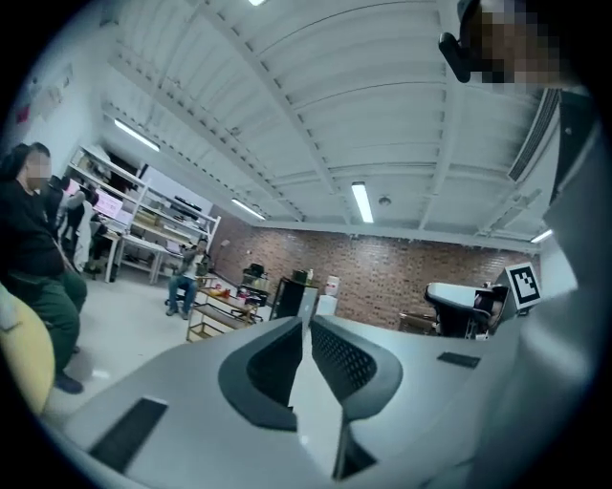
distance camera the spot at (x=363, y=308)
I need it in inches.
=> 144.3 inches
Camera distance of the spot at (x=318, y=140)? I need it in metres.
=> 2.438 metres
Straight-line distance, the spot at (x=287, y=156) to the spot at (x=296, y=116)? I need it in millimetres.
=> 1103 millimetres
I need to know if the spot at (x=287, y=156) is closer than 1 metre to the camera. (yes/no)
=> No
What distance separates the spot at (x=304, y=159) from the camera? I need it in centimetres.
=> 302.5 centimetres
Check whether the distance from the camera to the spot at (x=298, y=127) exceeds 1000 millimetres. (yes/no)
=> Yes
